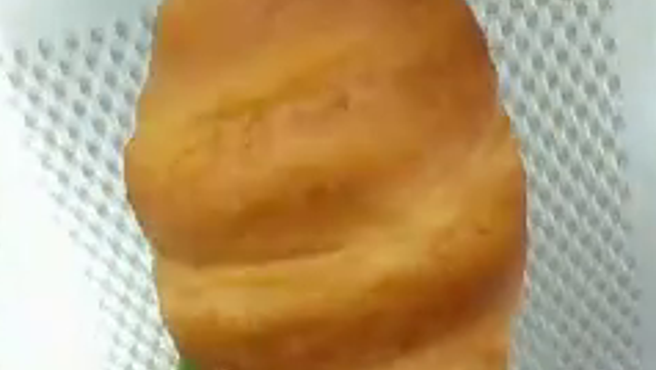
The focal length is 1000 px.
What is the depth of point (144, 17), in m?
0.29
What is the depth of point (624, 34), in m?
0.31
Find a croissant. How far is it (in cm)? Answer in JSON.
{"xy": [323, 167], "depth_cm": 10.2}
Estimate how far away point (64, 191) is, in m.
0.31
